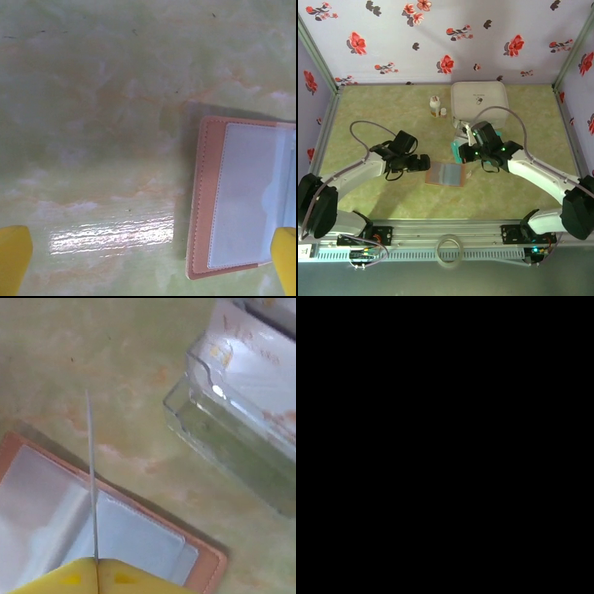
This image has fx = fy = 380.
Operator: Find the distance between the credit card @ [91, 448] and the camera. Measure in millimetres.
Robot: 239 millimeters.
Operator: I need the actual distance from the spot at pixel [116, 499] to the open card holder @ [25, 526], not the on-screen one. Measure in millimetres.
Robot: 63 millimeters.
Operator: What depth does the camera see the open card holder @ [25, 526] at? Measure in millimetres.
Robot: 236 millimeters.
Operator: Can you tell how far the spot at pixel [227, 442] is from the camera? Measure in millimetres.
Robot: 228 millimeters.
